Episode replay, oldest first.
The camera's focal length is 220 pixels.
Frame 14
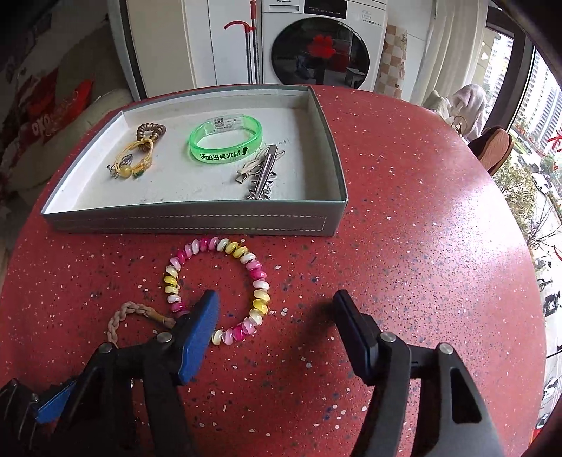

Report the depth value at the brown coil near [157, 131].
19.6cm.
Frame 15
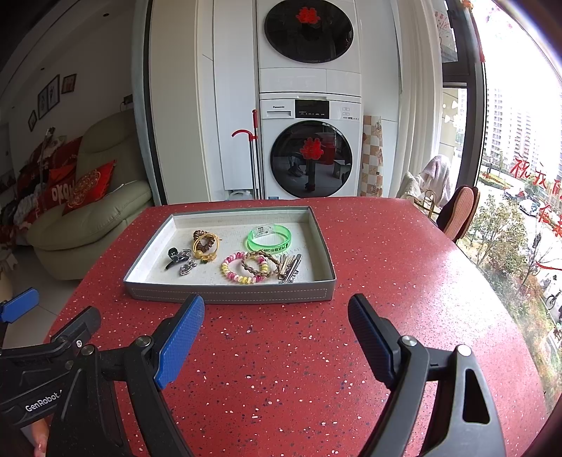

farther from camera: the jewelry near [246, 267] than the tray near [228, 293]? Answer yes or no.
Yes.
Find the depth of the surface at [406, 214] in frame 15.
46.1cm.
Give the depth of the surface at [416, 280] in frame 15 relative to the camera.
28.0cm.
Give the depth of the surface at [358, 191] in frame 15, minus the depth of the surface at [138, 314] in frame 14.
126.3cm.
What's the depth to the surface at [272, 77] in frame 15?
95.7cm.
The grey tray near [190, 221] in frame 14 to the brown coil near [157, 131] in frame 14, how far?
14.9cm.
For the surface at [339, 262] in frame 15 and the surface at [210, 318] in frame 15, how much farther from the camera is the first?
8.2cm.
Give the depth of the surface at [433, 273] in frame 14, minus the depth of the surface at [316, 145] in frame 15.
-103.8cm.
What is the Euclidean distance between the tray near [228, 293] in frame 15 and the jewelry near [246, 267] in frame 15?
5.9cm.
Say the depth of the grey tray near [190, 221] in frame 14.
13.6cm.
